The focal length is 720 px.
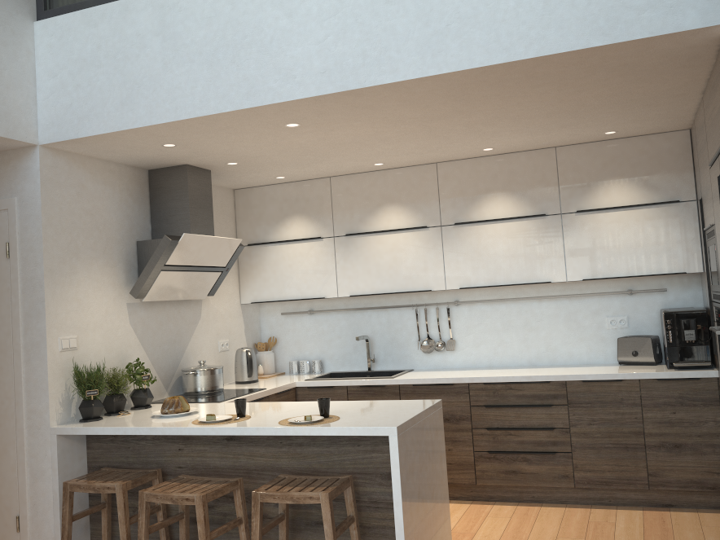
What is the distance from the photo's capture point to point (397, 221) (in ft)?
17.8

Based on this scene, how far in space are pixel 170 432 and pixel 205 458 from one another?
0.29 metres

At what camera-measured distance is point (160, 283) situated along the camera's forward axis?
4.68m

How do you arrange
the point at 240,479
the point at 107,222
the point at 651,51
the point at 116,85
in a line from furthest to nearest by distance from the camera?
the point at 107,222, the point at 116,85, the point at 240,479, the point at 651,51

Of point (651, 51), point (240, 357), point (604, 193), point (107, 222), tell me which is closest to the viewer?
point (651, 51)

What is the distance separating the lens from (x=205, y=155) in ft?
14.9

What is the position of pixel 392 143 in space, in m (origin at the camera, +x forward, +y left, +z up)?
(4.58, -0.20, 0.80)

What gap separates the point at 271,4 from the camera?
11.5 ft

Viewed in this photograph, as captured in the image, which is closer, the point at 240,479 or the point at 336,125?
the point at 240,479

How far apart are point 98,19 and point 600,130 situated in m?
3.08

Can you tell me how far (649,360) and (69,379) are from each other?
12.1ft

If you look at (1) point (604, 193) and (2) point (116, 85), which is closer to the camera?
(2) point (116, 85)

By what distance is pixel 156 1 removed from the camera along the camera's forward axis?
3738mm

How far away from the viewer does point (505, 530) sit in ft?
14.2

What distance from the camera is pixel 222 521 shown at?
3.80m

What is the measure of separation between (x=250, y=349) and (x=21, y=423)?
1.86 m

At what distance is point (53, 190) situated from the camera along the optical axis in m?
4.08

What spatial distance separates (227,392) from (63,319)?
1.27 metres

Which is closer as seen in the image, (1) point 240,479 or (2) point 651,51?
(2) point 651,51

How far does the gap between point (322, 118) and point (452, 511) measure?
2.70 metres

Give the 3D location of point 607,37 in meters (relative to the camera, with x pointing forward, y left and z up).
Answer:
(2.94, -1.01, 0.95)

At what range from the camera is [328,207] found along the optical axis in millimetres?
5641

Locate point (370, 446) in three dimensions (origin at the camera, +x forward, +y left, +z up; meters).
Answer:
(3.52, -0.05, -0.86)
